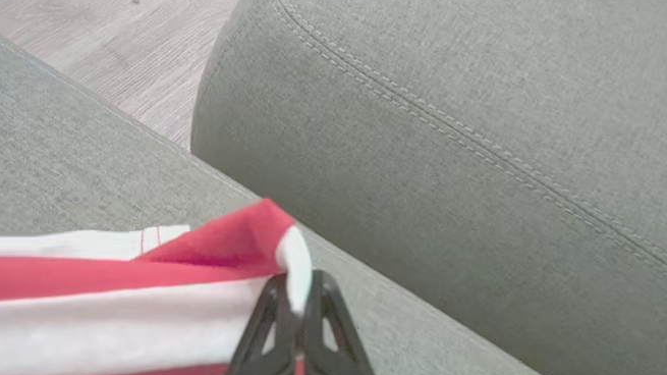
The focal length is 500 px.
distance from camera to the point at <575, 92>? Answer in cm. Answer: approx. 32.4 centimetres
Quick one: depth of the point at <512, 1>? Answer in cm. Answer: approx. 35.2 centimetres
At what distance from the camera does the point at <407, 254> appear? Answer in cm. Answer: approx. 33.8 centimetres
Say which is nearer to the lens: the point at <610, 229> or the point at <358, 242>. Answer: the point at <610, 229>
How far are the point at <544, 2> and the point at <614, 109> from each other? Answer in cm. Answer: approx. 8.8 centimetres
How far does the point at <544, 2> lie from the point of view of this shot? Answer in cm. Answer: approx. 35.8 centimetres
